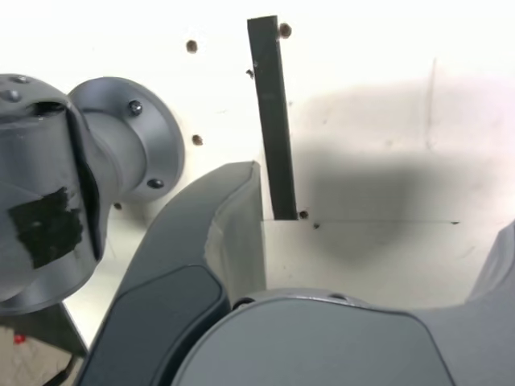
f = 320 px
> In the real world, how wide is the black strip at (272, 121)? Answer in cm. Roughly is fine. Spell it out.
two centimetres
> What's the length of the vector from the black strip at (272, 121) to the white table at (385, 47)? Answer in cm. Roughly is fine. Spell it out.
eight centimetres
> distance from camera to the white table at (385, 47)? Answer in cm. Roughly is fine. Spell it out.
nineteen centimetres
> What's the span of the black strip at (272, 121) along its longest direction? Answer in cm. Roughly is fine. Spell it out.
fifteen centimetres
